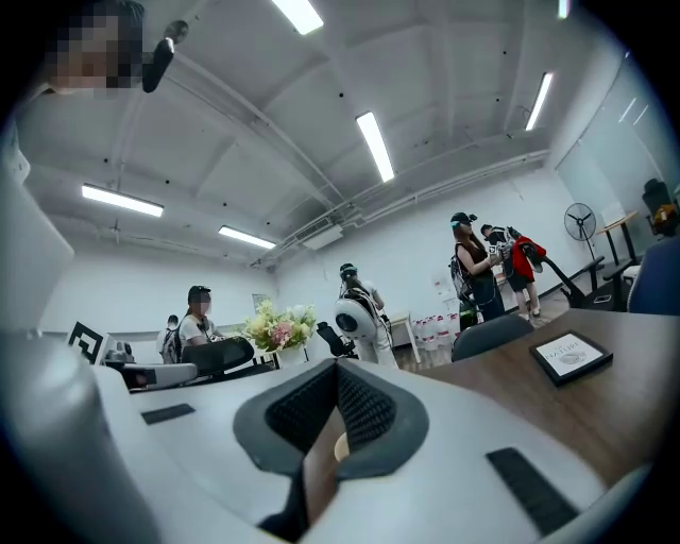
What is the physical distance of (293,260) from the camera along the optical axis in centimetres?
434.8

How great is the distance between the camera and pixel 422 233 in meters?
2.92

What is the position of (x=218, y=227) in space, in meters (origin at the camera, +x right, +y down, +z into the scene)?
(-2.436, -1.027, 2.694)

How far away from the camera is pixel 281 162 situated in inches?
75.28

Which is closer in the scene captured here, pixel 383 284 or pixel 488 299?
pixel 488 299

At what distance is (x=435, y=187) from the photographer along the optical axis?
2397mm

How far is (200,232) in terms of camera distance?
255.5cm

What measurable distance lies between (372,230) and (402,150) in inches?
68.48

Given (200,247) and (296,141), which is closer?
(296,141)

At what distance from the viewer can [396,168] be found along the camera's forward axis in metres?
2.88

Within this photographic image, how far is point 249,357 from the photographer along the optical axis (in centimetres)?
69.9

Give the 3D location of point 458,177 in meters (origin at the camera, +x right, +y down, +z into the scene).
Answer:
(2.131, -1.820, 2.221)

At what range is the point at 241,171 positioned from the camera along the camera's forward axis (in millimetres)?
1934

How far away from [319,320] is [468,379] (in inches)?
141.54

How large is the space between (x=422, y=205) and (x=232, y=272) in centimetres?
453.2

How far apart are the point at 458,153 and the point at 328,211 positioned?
311.9 cm

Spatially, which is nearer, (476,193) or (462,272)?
(462,272)

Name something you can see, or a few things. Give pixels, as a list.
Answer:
- bowl (341,447)
